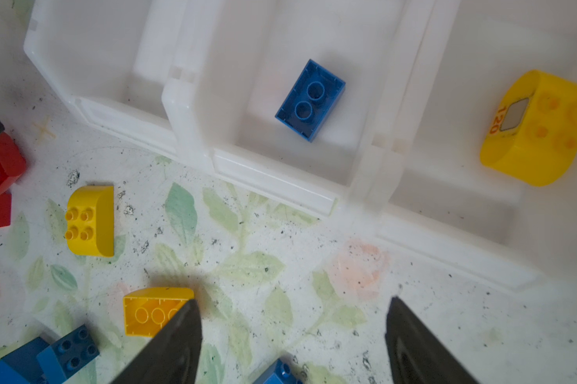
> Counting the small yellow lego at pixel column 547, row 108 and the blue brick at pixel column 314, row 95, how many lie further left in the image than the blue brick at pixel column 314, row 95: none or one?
None.
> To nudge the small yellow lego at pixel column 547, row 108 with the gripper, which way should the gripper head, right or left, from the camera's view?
Right.
